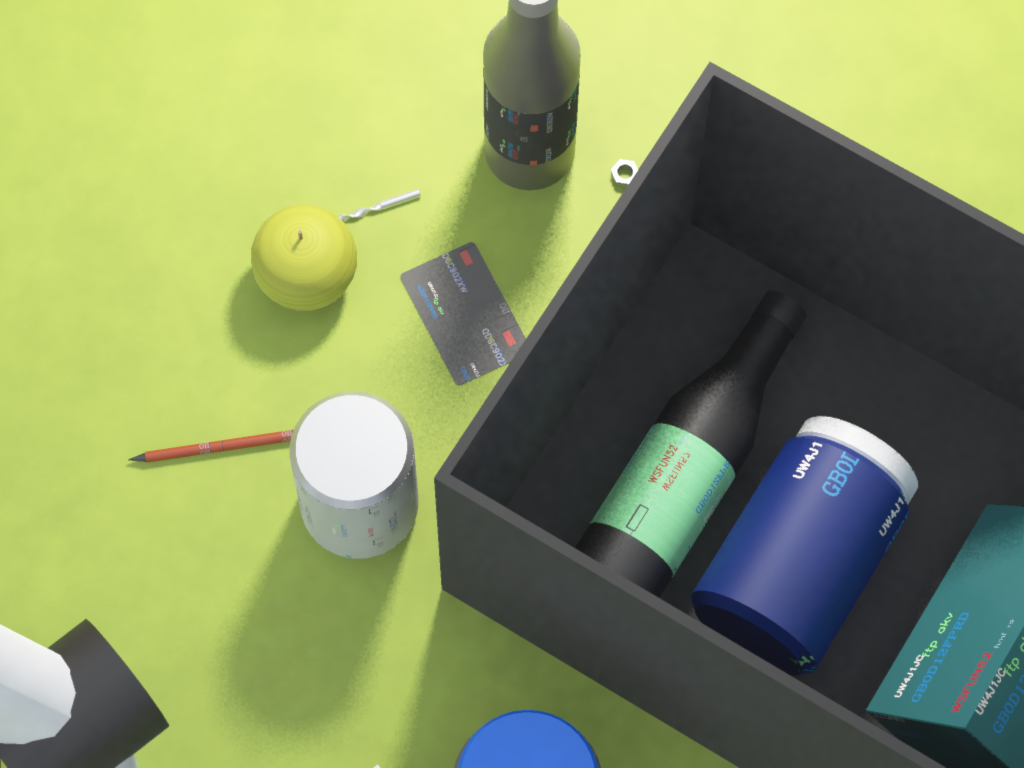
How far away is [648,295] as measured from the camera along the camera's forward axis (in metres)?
1.86

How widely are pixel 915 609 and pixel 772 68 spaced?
1.251 feet

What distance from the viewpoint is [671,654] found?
5.324 ft

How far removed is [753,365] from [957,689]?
247mm

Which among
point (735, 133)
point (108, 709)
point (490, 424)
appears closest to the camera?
point (108, 709)

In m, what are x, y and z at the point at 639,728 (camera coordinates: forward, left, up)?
(1.764, -0.078, -0.211)

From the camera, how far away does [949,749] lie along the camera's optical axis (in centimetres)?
170.1

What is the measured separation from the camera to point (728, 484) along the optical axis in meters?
1.78

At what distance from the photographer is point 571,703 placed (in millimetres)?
1770

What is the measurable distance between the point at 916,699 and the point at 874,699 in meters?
0.04

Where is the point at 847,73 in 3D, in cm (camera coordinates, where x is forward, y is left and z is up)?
(191.9, -22.3, 20.6)

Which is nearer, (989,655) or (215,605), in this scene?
(989,655)

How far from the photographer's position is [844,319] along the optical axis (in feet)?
6.08

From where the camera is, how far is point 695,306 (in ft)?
6.09

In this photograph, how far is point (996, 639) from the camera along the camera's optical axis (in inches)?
66.23

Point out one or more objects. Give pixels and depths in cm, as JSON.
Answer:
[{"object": "can", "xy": [355, 474], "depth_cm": 170.4}, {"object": "nut", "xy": [622, 166], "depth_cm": 188.9}]

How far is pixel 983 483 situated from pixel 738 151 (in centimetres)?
26.9

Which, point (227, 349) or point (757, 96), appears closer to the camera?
point (757, 96)
